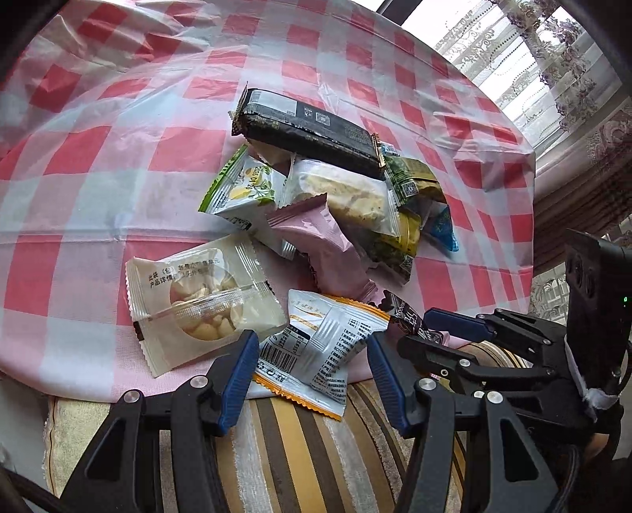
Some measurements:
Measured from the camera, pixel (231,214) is 13.5 cm away.
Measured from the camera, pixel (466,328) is 15.8 cm away.
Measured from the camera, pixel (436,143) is 36.8 cm away.
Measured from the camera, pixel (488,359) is 17.0 cm away.
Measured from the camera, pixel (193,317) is 11.2 cm away.
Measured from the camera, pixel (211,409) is 6.6 cm away.
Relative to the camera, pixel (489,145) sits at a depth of 33.9 cm.
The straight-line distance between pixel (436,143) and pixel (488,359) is 38.5 cm.
